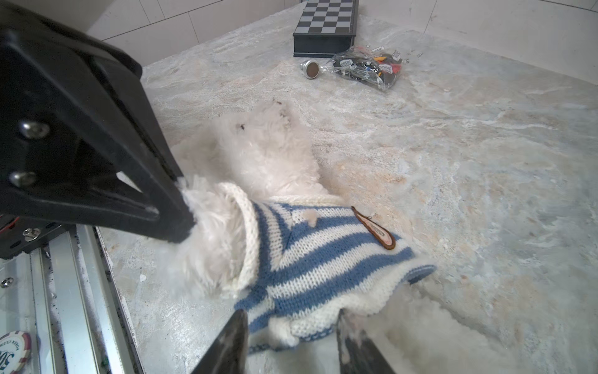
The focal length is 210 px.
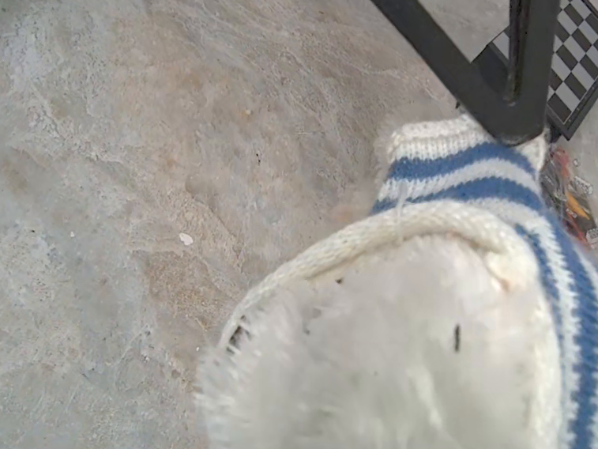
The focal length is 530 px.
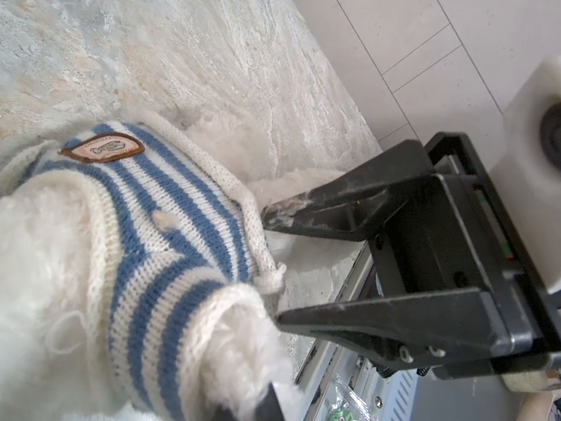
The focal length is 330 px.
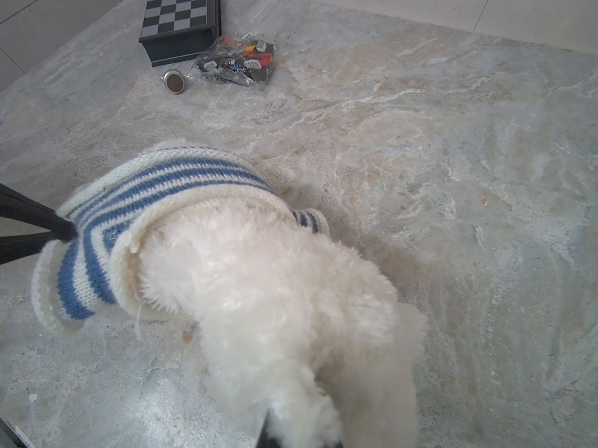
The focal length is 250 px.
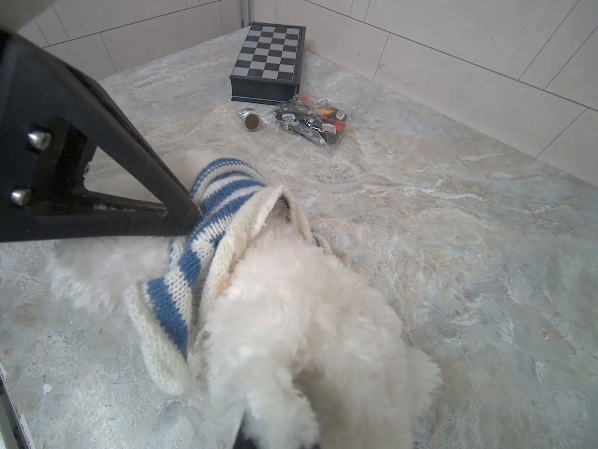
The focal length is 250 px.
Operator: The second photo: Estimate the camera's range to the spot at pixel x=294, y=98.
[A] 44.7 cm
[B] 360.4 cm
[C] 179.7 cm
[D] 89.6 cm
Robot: A
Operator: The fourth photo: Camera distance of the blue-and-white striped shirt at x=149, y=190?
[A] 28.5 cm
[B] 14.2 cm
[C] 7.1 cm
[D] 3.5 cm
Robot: B
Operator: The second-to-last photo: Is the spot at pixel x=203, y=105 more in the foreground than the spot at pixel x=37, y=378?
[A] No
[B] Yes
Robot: A
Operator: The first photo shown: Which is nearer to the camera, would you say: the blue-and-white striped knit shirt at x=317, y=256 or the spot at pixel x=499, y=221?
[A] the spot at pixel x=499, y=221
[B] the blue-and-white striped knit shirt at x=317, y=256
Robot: B
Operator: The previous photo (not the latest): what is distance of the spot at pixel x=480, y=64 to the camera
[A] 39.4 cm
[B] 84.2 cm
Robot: A
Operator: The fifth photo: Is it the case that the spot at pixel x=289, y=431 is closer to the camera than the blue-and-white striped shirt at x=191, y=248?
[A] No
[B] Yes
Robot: B
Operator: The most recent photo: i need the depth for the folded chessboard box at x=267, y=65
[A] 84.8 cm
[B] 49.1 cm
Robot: B
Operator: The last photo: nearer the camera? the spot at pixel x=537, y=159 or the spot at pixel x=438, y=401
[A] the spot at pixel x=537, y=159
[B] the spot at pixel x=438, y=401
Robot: B
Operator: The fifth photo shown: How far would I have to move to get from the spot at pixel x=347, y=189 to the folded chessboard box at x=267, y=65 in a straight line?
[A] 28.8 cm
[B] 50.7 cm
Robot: A
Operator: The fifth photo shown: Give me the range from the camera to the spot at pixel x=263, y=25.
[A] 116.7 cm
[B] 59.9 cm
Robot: B
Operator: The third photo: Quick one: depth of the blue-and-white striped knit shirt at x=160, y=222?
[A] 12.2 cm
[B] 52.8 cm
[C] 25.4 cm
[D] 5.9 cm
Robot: A
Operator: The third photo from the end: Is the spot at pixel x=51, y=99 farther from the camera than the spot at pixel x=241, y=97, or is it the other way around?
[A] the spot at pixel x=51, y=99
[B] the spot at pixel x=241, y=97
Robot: B
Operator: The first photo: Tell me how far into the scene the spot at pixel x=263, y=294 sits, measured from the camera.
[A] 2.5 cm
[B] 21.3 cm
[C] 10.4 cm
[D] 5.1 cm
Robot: C
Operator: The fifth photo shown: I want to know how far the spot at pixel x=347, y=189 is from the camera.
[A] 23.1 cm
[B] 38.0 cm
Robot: B
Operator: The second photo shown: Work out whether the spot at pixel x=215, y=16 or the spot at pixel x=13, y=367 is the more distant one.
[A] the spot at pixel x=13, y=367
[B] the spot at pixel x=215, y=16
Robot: B
